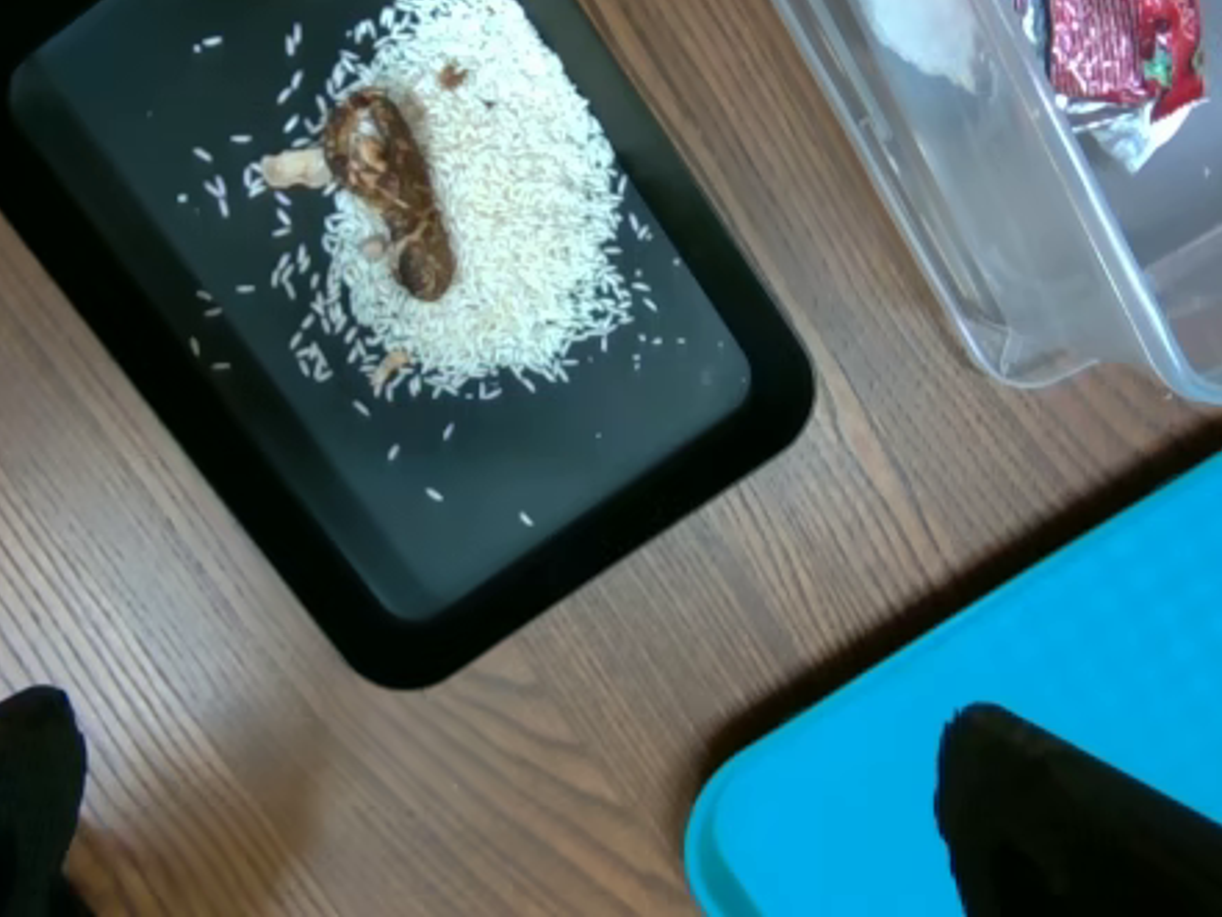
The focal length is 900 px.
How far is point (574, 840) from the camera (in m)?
0.36
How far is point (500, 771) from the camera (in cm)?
35.7
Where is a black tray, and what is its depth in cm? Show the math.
Pixel: (73, 95)
Opposite edges: (132, 374), (606, 52)
Size in the image = sqrt((606 - 132)^2 + (374 - 52)^2) = 573 px
Physical size ≈ 20.5 cm
Depth = focal length * physical size / size in the image = 900 * 20.5 / 573 = 32.2 cm
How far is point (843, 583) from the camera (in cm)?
34.8
